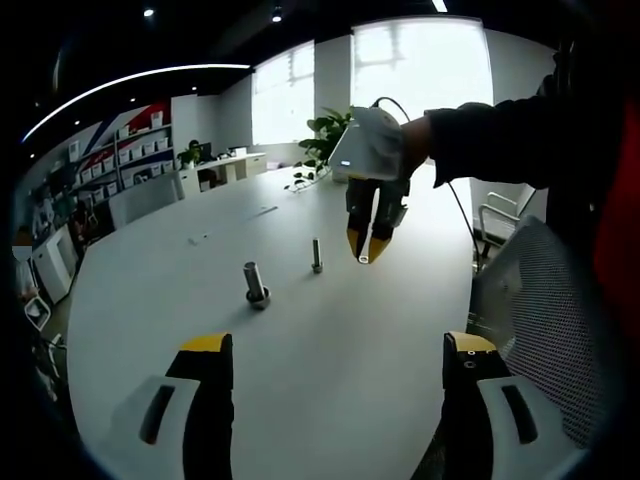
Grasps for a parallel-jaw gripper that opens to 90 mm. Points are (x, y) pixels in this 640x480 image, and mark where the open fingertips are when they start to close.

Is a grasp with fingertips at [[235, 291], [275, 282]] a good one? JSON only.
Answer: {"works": true}

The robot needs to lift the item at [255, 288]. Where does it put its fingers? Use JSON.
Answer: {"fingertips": [[242, 291], [266, 276]]}

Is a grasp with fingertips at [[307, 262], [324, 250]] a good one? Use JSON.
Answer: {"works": true}

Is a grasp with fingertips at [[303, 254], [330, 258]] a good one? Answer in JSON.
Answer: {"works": true}

